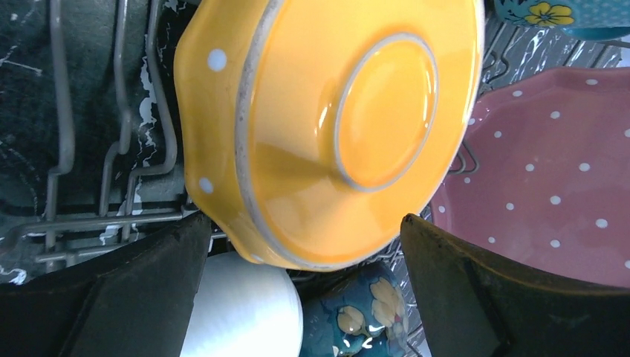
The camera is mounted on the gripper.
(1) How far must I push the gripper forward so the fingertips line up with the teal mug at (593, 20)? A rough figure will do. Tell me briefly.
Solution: 12 cm more.
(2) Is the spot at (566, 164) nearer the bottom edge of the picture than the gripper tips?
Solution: No.
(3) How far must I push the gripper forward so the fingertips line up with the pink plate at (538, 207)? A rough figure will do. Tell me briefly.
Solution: 7 cm more.
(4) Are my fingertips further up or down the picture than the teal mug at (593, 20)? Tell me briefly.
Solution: The fingertips are further down in the picture.
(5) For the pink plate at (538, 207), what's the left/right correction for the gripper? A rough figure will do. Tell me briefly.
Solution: Probably 19 cm to the right.
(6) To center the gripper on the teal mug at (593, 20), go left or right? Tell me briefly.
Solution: Easy: right.
